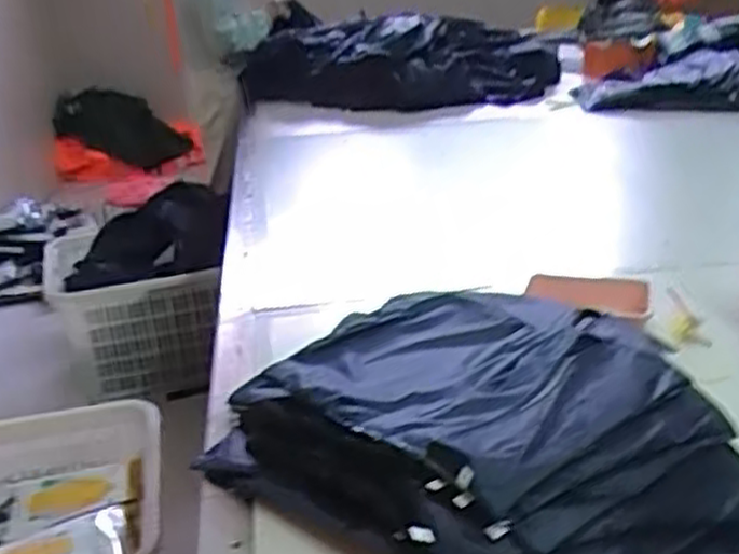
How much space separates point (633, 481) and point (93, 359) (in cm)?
204.0

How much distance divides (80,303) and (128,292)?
0.562ft

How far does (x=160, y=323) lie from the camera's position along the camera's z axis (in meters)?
2.275

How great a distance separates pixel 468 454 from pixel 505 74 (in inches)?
94.32

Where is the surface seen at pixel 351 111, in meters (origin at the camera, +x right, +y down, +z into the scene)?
(-0.056, -0.514, 2.580)

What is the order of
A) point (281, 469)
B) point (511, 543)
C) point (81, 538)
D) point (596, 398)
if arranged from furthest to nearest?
1. point (81, 538)
2. point (281, 469)
3. point (596, 398)
4. point (511, 543)

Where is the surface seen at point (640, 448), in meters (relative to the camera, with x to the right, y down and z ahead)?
(0.225, 0.143, 0.677)

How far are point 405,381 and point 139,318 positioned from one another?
162.8 centimetres

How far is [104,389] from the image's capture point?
2509 millimetres

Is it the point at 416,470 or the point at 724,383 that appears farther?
the point at 724,383

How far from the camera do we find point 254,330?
1113 mm

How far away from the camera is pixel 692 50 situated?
267.2 centimetres

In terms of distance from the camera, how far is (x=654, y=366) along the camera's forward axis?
75.8 cm

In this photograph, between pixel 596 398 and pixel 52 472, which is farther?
pixel 52 472

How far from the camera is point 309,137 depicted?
7.489ft

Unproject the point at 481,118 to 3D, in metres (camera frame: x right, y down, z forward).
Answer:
(0.356, -0.504, 2.609)

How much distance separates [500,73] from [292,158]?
3.240 feet

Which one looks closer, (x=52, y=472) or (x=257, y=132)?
(x=52, y=472)

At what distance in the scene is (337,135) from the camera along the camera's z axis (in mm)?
2386

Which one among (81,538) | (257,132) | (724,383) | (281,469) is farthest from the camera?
(257,132)

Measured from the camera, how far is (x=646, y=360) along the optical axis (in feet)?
2.523

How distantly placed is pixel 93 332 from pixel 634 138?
168.9cm

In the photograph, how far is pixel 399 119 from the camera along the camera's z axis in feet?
8.486
